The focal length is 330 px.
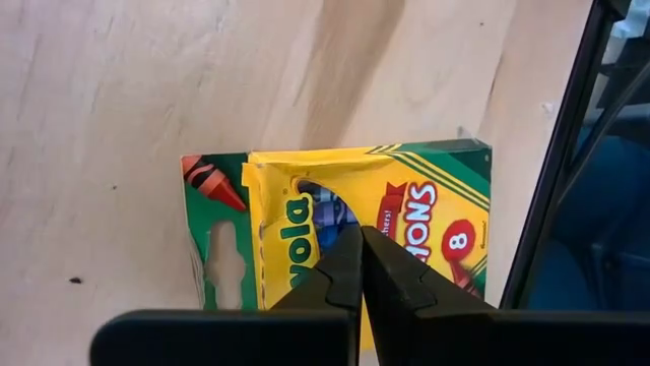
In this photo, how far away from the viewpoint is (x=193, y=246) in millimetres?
94

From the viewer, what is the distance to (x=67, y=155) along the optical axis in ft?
0.258

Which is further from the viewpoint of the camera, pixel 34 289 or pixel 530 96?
pixel 530 96

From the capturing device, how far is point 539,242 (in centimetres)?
16.9

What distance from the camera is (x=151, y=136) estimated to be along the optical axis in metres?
0.085

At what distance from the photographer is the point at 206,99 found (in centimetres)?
9.0

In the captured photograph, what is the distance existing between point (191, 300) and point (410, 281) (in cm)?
6.6

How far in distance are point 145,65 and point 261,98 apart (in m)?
0.031

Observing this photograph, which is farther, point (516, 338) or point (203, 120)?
point (203, 120)

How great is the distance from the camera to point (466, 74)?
132mm

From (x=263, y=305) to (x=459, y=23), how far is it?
0.125 meters

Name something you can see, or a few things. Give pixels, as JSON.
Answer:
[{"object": "crayon box", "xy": [376, 219]}]

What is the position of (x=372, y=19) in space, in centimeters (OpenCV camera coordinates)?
(1.5, -5.6, 11.0)

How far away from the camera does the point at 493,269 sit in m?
0.157

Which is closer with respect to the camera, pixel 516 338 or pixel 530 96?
pixel 516 338

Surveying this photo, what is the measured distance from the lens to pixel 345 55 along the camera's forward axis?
107mm

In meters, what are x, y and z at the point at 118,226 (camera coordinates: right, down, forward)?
(-0.054, 0.010, 0.085)
